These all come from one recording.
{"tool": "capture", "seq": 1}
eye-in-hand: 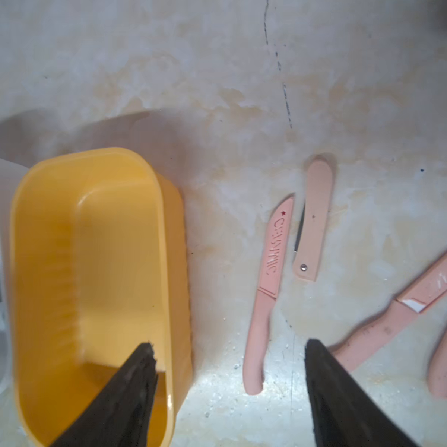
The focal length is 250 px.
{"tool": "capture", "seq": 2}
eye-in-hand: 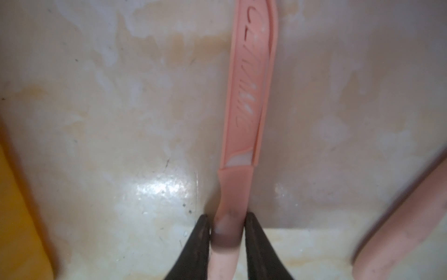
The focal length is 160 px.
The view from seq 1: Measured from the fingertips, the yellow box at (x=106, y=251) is 23.7 cm away.
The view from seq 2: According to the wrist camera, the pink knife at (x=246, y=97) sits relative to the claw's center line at 7.0 cm up.
